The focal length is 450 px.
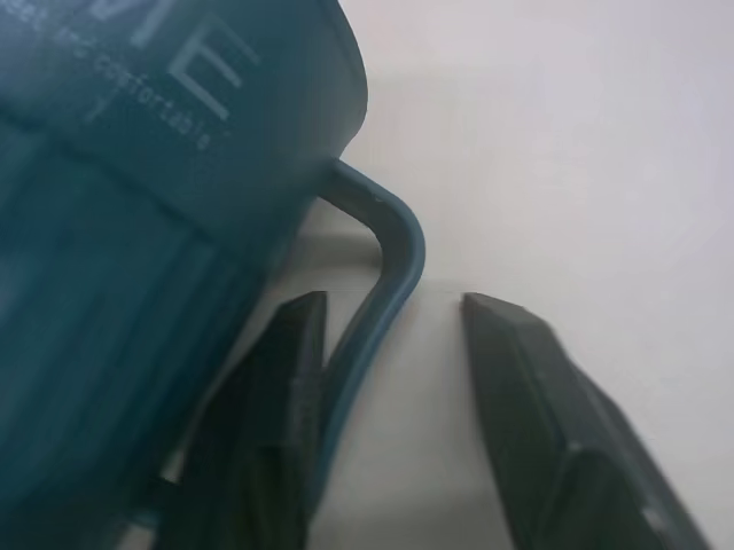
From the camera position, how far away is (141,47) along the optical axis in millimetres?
56

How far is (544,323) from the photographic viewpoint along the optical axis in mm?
74

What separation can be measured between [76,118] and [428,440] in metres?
0.077

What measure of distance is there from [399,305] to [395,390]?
0.020m

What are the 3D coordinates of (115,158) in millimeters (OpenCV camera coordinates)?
(-32, -15, 57)

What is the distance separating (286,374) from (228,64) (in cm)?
4.4

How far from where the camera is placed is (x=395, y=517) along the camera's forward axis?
0.267 feet

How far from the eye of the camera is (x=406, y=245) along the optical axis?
0.089m

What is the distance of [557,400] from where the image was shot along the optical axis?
61 mm

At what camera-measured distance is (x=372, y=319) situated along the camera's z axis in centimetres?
8.4

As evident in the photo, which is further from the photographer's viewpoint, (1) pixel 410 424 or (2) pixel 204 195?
(1) pixel 410 424

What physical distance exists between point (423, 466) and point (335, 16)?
8.2 cm

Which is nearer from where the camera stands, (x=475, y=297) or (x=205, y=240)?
(x=205, y=240)

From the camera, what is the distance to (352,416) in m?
0.092

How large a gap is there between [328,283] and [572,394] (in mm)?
57

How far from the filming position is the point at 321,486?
2.91 inches

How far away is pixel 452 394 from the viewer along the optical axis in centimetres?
9.1

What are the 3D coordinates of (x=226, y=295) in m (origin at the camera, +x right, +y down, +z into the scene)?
(-0.021, 0.003, 0.067)

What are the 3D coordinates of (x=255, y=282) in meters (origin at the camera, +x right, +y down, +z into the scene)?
(-0.018, 0.001, 0.072)

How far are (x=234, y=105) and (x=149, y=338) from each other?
0.111 ft

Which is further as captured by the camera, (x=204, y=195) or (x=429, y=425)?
(x=429, y=425)
